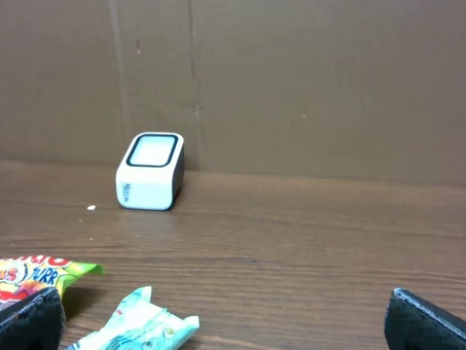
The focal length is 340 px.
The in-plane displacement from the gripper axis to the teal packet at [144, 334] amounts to 6 cm left and 14 cm down.
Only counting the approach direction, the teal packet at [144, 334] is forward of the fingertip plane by 12 cm.
